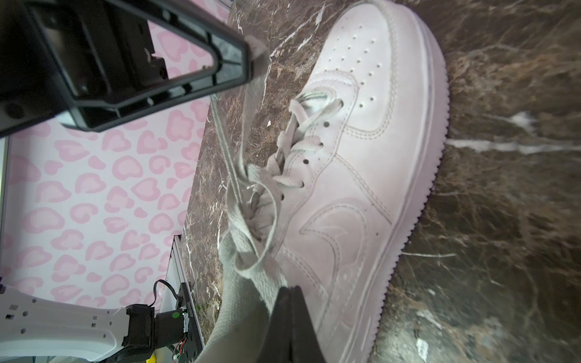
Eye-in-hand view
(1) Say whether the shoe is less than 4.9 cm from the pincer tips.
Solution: Yes.
